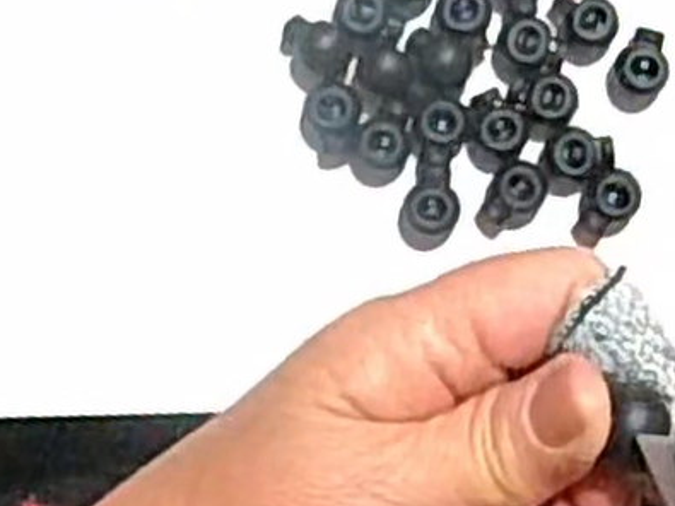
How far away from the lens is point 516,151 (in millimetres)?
353

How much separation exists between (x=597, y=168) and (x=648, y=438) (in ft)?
0.415

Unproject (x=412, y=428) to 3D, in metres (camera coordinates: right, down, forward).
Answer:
(0.015, 0.034, 0.253)

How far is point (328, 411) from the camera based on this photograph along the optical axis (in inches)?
10.01

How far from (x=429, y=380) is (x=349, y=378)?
1.6 centimetres

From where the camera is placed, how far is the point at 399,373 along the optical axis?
256 millimetres

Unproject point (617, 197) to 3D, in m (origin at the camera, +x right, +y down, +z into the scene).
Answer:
(0.077, -0.015, 0.349)

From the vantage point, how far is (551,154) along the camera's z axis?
350 mm

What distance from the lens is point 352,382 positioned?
0.837ft

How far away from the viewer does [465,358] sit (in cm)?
25.5

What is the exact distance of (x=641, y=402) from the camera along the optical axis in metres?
0.240

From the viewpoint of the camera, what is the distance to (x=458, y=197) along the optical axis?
0.357 meters

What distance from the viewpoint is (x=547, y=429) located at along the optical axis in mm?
244

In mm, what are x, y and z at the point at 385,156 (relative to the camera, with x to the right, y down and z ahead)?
(13, -26, 355)
